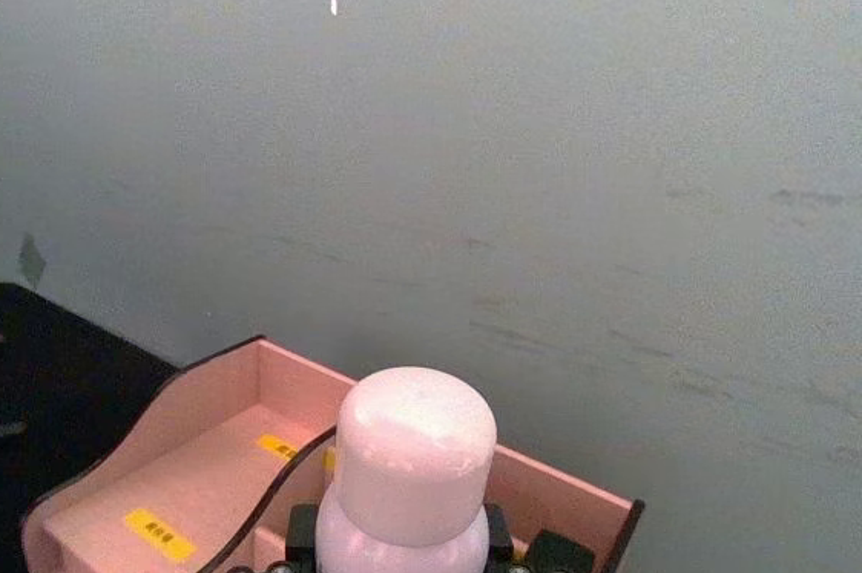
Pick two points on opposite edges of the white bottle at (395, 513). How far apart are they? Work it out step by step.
True size ~ 3.9 cm
Edges: (320, 509), (487, 519)
Size in pixels = sqrt((487 - 320)**2 + (519 - 509)**2) = 167 px
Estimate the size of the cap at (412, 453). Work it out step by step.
True size ~ 3.8 cm
Edges: (398, 544), (427, 367)
Size in pixels = sqrt((427 - 398)**2 + (544 - 367)**2) = 179 px
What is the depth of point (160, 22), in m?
0.52
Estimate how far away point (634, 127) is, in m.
0.34
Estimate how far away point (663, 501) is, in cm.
40.4
